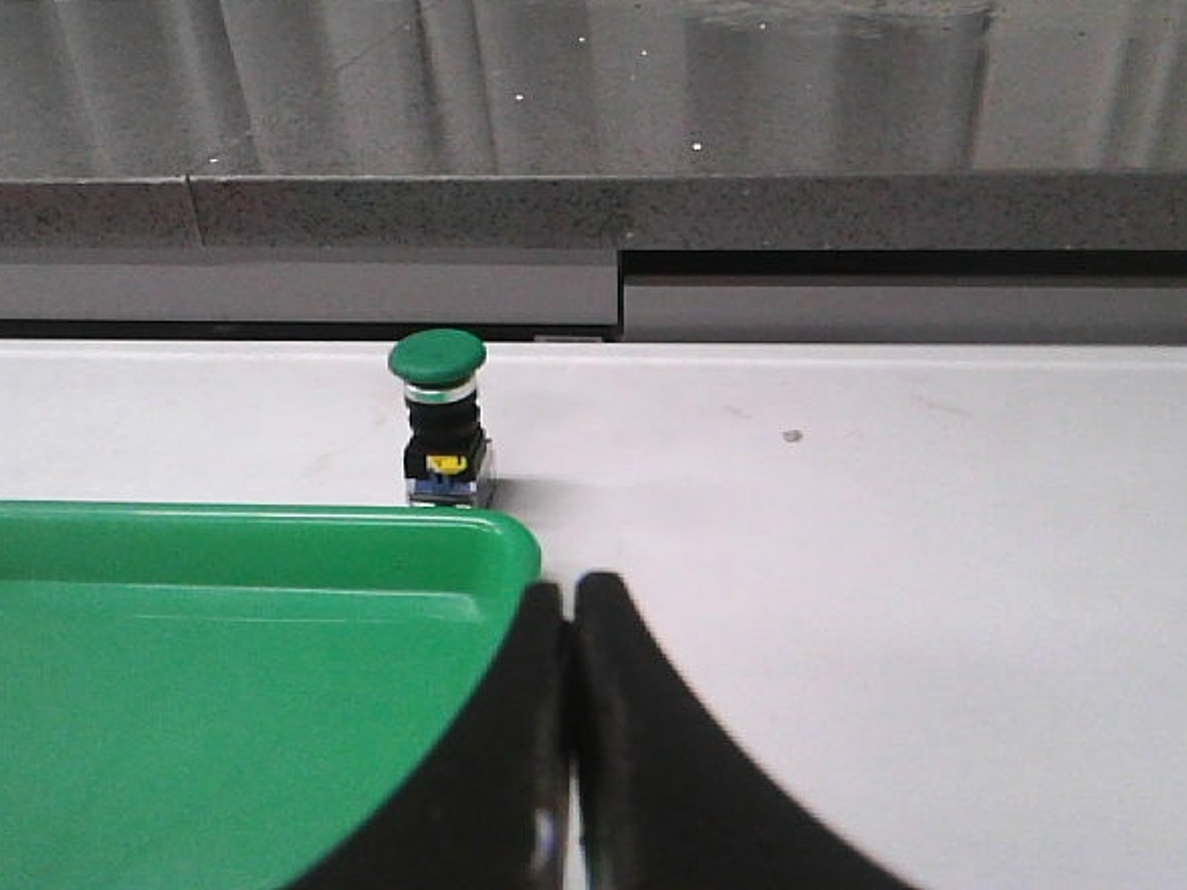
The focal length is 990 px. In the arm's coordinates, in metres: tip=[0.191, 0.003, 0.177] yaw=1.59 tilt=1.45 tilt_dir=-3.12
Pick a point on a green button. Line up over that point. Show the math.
Green button: pixel (445, 414)
Where the gripper would land: below the picture
Gap right in the picture ≈ -0.054 m
Gap up in the picture ≈ 0.249 m
Picture right, in the arm's axes = (cos(yaw), sin(yaw)) = (cos(1.59), sin(1.59)) = (-0.019, 1.000)
Picture up, in the arm's axes = (-sin(yaw), cos(yaw)) = (-1.000, -0.019)
Move = gap right × picture right + gap up × picture up = -0.054 × (-0.019, 1.000) + 0.249 × (-1.000, -0.019) = (-0.248, -0.059) m
Target = tip + move = (0.191, 0.003) + (-0.248, -0.059) = (-0.057, -0.056) m
Length of the move = √((-0.248)² + (-0.059)²) = 0.255 m
Lined up before moving (within 0.02 m)? 0.255 ≥ 0.02, so no
